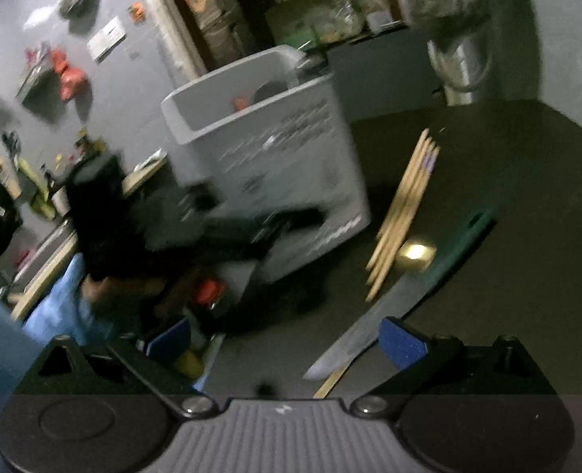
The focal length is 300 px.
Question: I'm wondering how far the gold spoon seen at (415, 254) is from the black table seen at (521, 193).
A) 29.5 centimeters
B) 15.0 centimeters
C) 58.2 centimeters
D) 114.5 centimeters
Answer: B)

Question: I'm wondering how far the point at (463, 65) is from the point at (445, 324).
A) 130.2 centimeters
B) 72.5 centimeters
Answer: B)

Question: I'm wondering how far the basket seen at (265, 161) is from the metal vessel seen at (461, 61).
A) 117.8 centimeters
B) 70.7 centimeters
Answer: B)

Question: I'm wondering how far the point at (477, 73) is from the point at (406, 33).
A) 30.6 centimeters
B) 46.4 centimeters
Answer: B)

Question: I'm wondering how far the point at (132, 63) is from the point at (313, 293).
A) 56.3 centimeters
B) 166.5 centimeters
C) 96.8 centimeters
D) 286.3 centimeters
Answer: C)

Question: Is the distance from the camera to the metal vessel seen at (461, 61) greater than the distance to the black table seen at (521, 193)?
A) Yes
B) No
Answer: A)

